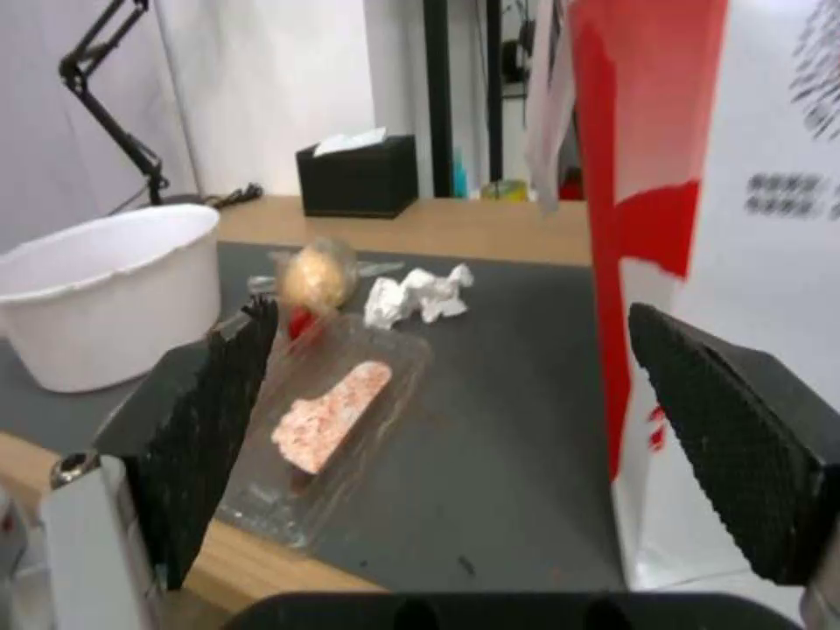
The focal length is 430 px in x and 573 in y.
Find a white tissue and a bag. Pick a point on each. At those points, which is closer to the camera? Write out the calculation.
White tissue: at (430, 294), depth ≈ 47.4 cm
Bag: at (710, 97), depth ≈ 15.5 cm
Compare the depths: 15.5 < 47.4
Answer: bag
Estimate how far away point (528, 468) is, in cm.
30.3
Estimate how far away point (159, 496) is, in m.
0.073
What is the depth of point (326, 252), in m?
0.505
